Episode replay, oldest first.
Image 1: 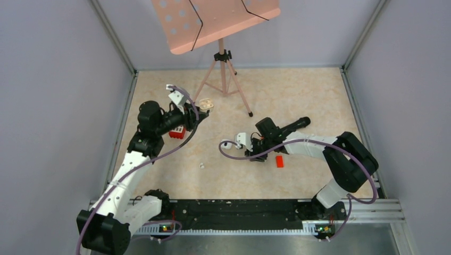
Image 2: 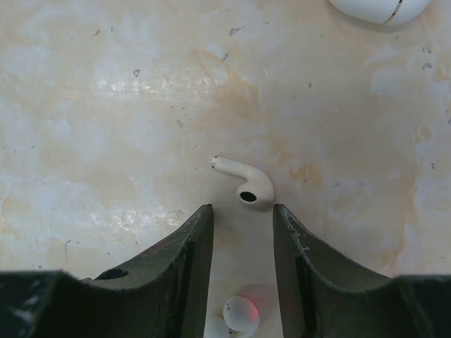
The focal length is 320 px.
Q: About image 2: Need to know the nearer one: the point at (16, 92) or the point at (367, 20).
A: Looks like the point at (367, 20).
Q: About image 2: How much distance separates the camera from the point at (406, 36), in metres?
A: Close to 0.136 metres.
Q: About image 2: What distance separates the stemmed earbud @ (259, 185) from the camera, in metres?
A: Around 0.150 metres.
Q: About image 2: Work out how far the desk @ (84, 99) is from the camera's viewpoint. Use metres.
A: It's roughly 0.146 metres from the lens.
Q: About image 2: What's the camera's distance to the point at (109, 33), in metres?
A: Maybe 0.141 metres.
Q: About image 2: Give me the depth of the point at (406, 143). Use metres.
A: Roughly 0.144 metres.
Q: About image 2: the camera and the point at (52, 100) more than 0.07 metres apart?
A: yes
